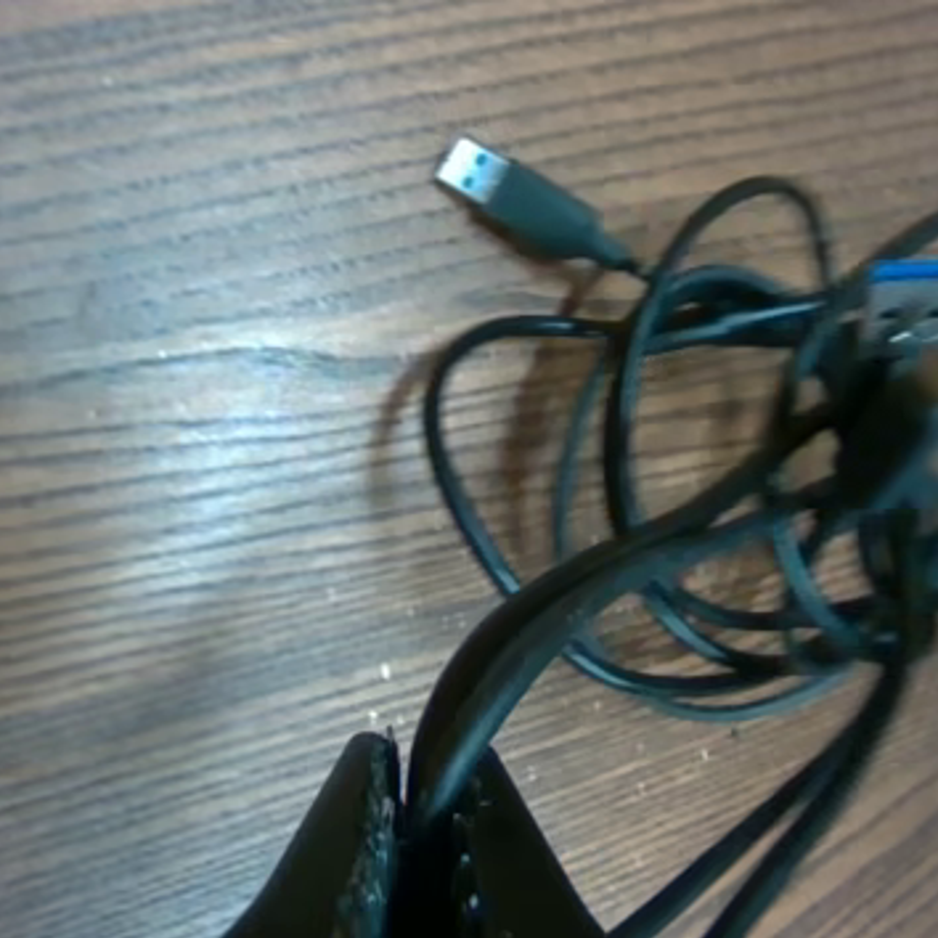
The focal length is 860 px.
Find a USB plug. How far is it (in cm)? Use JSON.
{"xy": [520, 200], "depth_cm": 21.6}
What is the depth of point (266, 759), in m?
0.192
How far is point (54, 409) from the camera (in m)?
0.177
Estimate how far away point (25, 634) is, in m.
0.174
